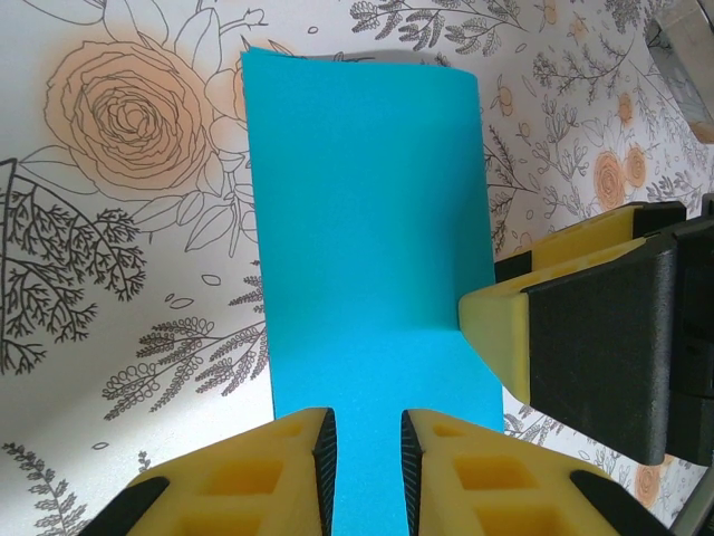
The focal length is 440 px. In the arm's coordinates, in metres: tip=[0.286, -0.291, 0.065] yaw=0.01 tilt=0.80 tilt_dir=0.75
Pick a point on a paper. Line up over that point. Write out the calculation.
Paper: pixel (368, 155)
Where the gripper would land: (270, 388)
Gap right in the image ≈ 0.033 m
Gap up in the image ≈ 0.077 m
Image right, in the arm's axes = (cos(yaw), sin(yaw)) = (cos(0.01), sin(0.01)) = (1.000, 0.010)
Image up, in the arm's axes = (-sin(yaw), cos(yaw)) = (-0.010, 1.000)
Move = gap right * image right + gap up * image up = 0.033 * (1.000, 0.010) + 0.077 * (-0.010, 1.000) = (0.032, 0.077) m
New position = tip + move = (0.286, -0.291) + (0.032, 0.077) = (0.318, -0.214) m
Distance to move = sqrt(0.032^2 + 0.077^2) = 0.083 m
Lined up already (within 0.02 m)? 0.083 >= 0.02, so no
